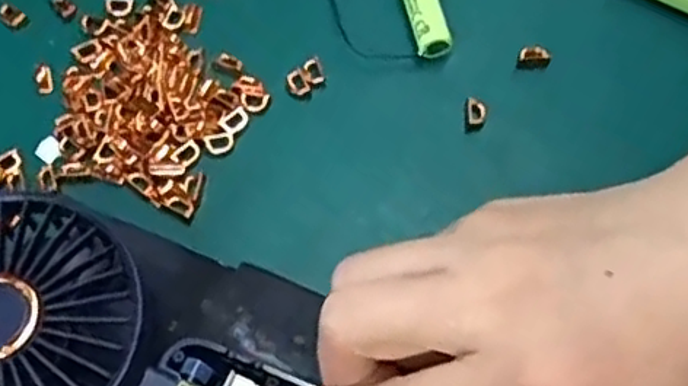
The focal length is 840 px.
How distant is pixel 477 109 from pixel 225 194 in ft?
0.36

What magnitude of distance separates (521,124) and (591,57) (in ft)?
0.15

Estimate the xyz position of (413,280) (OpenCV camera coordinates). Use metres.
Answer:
(0.019, 0.025, 0.234)

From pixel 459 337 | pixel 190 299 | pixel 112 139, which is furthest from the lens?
pixel 112 139

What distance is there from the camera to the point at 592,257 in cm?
23.1

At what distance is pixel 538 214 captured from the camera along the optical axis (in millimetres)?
245

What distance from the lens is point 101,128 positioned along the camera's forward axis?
338 mm

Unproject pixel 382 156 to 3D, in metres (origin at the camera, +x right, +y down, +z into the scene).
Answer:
(0.016, -0.015, 0.340)

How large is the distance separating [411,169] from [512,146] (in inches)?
1.69

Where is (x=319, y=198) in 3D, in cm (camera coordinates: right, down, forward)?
(-1.0, 0.2, 33.1)

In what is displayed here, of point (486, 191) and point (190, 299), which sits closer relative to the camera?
point (190, 299)

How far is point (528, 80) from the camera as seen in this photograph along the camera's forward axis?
356 millimetres

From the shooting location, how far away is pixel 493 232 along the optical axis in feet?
0.79

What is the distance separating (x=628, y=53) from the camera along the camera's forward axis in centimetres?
36.2

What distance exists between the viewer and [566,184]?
0.34 m

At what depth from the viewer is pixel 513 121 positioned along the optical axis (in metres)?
0.35

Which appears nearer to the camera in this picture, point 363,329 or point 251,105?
point 363,329

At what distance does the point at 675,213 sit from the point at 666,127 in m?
0.12

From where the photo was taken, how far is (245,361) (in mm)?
267

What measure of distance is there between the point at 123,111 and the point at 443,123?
131 mm

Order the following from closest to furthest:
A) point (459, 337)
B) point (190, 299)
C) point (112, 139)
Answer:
1. point (459, 337)
2. point (190, 299)
3. point (112, 139)

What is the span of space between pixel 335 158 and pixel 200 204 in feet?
0.19

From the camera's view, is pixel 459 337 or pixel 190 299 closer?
pixel 459 337
